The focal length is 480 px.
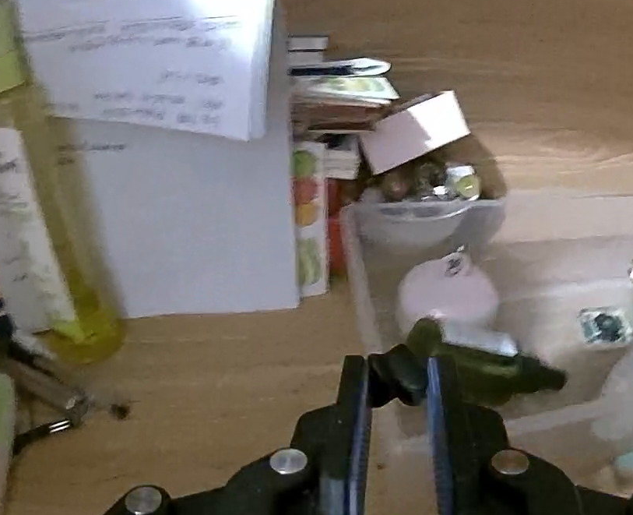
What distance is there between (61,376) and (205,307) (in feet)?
0.359

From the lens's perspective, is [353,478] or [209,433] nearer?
[353,478]

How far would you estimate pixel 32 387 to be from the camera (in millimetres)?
251

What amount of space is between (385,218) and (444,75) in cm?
15.3

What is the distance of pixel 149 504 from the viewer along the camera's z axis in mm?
67

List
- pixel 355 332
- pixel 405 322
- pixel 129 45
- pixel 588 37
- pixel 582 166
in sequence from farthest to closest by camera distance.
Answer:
pixel 582 166
pixel 588 37
pixel 355 332
pixel 405 322
pixel 129 45

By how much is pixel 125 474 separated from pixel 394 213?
8.51 inches

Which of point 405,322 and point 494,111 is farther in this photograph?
point 494,111

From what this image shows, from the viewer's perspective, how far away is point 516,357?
0.224 meters

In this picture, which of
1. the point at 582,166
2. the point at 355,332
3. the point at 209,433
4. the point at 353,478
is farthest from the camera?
the point at 582,166

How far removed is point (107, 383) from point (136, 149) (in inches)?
5.52

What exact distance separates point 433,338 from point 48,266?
0.682 ft

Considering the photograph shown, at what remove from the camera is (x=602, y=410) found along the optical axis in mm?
161

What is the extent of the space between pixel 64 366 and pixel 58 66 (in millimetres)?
181

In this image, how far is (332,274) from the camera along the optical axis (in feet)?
1.127

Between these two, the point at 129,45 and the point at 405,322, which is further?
the point at 405,322

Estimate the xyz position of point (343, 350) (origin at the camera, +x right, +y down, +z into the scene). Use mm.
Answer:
(16, 57, 290)

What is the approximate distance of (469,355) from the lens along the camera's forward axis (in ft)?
0.713

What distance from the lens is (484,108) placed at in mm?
373

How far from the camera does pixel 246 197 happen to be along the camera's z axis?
270 mm

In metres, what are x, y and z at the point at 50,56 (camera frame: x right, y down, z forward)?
(-0.132, -0.093, 0.189)

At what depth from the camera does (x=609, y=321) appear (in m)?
0.268

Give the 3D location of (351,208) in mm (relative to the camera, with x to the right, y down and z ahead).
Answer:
(20, -29, 280)
